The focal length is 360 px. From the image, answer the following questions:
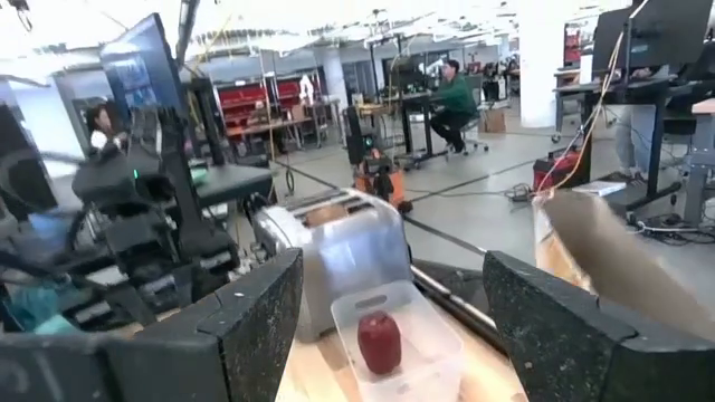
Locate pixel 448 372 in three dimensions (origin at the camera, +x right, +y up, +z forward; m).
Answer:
(0.104, -0.205, 0.442)

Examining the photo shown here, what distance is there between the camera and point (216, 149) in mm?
1727

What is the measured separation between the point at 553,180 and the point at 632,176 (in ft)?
1.956

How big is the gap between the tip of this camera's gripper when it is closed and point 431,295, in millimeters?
616

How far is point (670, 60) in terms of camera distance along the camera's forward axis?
2352 mm

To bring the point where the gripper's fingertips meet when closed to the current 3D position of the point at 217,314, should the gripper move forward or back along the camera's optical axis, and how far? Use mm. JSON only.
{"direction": "back", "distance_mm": 43}

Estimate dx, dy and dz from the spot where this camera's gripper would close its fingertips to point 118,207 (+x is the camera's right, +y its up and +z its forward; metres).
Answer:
(-0.295, 0.016, 0.309)

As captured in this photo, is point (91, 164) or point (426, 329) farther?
point (426, 329)

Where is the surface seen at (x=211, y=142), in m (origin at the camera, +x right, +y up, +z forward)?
(-0.717, 0.297, 1.712)

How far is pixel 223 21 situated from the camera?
16.428ft

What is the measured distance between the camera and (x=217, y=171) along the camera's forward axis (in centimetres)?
163.8

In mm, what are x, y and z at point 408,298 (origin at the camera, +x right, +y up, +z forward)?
(76, -159, 615)

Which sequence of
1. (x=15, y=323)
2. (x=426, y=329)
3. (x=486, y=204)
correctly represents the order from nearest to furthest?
1. (x=426, y=329)
2. (x=15, y=323)
3. (x=486, y=204)

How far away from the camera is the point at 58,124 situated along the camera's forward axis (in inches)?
162.63

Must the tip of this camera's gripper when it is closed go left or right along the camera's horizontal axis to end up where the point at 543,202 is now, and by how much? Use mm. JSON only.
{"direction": "right", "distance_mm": 126}

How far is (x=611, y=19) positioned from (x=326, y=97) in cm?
372.7

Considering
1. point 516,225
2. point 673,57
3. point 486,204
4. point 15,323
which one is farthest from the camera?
point 486,204

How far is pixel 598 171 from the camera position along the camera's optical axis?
3.204 metres

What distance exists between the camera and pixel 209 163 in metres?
1.738

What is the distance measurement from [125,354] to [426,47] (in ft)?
19.745

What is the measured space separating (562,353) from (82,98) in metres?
5.435

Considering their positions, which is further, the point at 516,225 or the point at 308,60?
the point at 308,60

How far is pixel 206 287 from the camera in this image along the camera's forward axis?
447 millimetres

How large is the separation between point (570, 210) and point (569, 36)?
5.355m

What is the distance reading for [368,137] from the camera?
4.607 metres

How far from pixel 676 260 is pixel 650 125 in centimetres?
110.5

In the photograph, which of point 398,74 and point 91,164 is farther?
point 398,74
